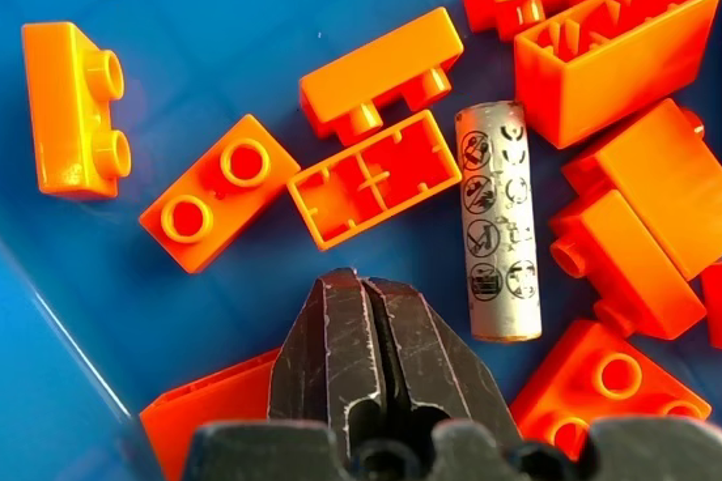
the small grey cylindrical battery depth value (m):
0.101
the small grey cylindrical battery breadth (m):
0.013
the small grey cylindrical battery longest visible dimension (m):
0.047
